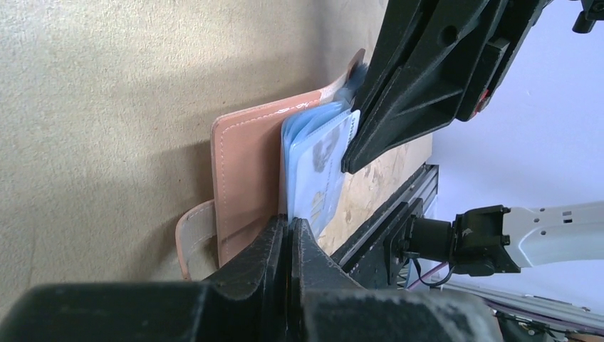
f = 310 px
### Which one's nearer, the surface at x=103, y=119 or the surface at x=221, y=273?
1) the surface at x=103, y=119
2) the surface at x=221, y=273
2

### Which one's nearer, the surface at x=536, y=120 or the surface at x=266, y=54?
1) the surface at x=536, y=120
2) the surface at x=266, y=54
2

### Which one's nearer, the surface at x=392, y=180 or the surface at x=80, y=132?
1) the surface at x=80, y=132
2) the surface at x=392, y=180
1

### Compute the depth of the surface at x=576, y=156 in camera coordinates.
1) 40 cm
2) 59 cm
2

### Length of the straight line joining the surface at x=392, y=180 and the surface at x=266, y=54?
1) 46 cm
2) 30 cm
2

### Kindly provide the distance between the surface at x=536, y=120 and the surface at x=576, y=156.
1) 6 cm
2) 10 cm
2

